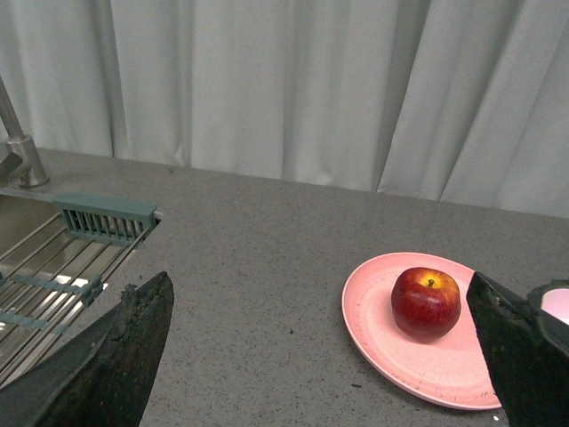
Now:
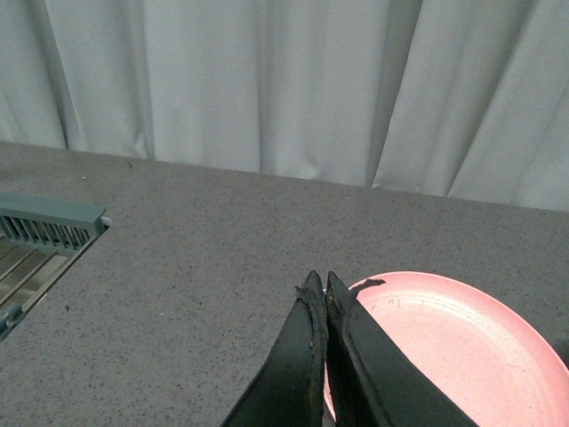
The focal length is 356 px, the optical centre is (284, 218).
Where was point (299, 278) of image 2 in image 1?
[322, 259]
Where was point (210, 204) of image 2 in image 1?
[243, 203]
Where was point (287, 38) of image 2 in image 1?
[310, 69]
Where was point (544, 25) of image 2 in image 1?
[511, 65]
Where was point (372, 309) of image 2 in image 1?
[381, 280]
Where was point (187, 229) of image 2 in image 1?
[227, 222]
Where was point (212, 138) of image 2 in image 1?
[242, 149]
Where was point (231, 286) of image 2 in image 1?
[268, 264]
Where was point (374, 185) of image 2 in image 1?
[379, 190]
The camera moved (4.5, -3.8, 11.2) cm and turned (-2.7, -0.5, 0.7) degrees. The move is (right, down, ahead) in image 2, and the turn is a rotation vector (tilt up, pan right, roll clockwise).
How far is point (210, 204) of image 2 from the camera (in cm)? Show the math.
Same point in image 1: (243, 203)
Lens distortion: small
Corrected for the turn = (243, 203) rotated by (2.7, 0.5, -0.7) degrees = (246, 187)
Disparity in x = 246 − 210 = 36 px
Pixels from centre = 246 − 284 = -38 px
Depth = (focal length × move right − pixels from centre × move ahead) ÷ disparity = (356 × 4.5 − (-38) × 11.2) ÷ 36 = (1602 − (-425.6)) ÷ 36 = 2027.6 ÷ 36 = 56.3 cm
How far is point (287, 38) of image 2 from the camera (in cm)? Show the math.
Same point in image 1: (310, 69)
Lens distortion: small
Corrected for the turn = (310, 69) rotated by (2.7, 0.5, -0.7) degrees = (312, 48)
Disparity in x = 312 − 287 = 25 px
Pixels from centre = 312 − 284 = 28 px
Depth = (focal length × move right − pixels from centre × move ahead) ÷ disparity = (356 × 4.5 − 28 × 11.2) ÷ 25 = (1602 − 313.6) ÷ 25 = 1288.4 ÷ 25 = 51.5 cm
